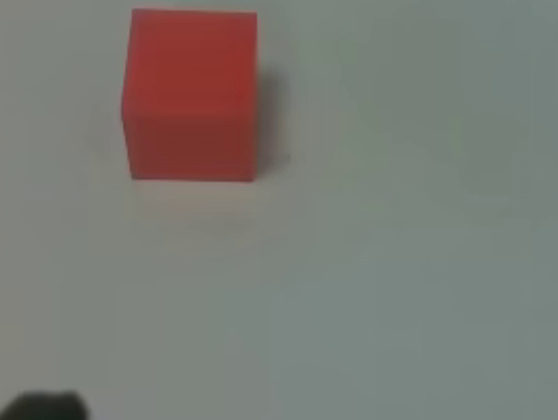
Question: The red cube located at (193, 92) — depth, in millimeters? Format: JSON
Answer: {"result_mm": 388}

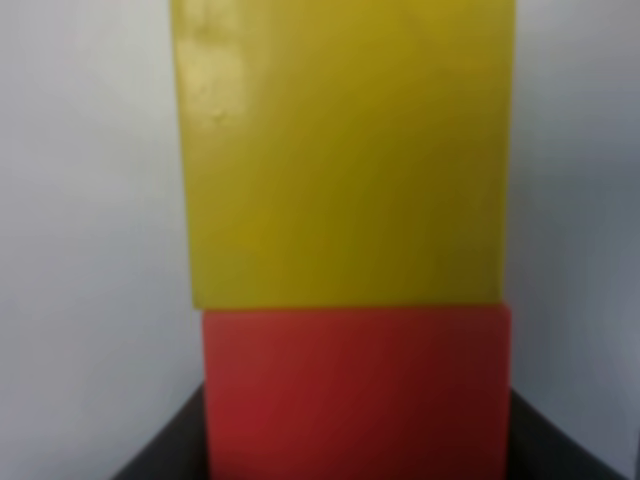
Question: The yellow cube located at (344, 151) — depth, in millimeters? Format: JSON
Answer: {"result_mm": 81}

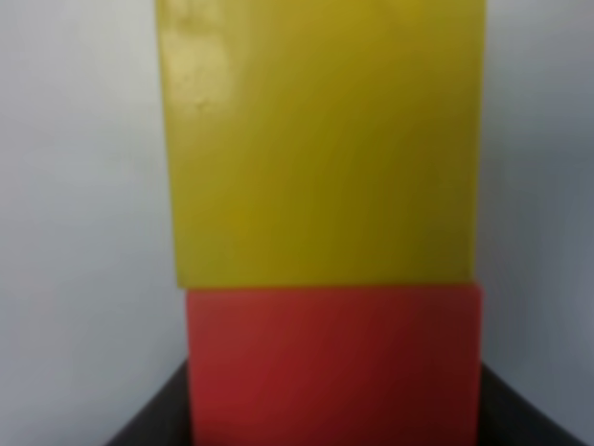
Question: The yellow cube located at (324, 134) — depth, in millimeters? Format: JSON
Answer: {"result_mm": 74}

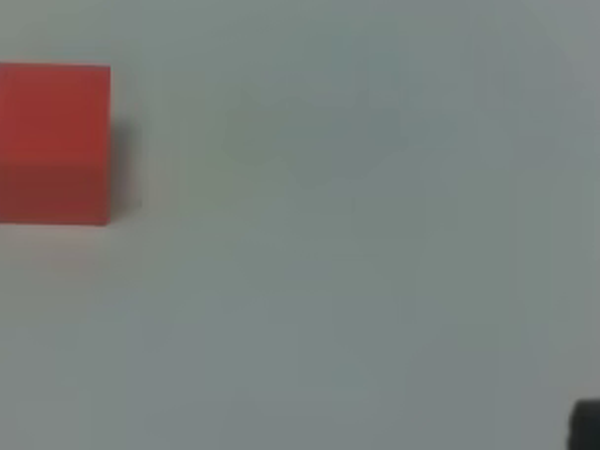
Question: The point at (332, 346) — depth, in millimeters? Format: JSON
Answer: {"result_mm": 396}

